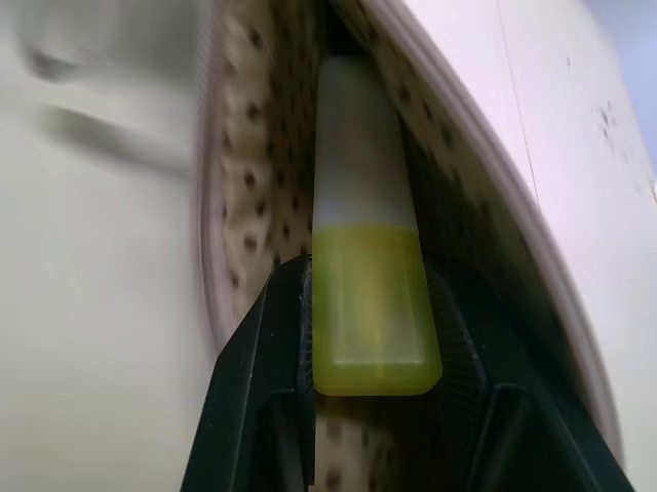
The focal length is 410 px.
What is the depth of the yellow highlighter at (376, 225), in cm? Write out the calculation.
Actual size ≈ 2.3 cm
Endpoints: (313, 227), (416, 225)
Size in the image = √((416 - 313)² + (227 - 225)²) = 103 px
Distance = focal length × actual size / size in the image = 410 × 2.3 / 103 = 9.2 cm
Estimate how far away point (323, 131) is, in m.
0.10
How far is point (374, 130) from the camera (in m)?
0.10
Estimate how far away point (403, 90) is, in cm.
8.5
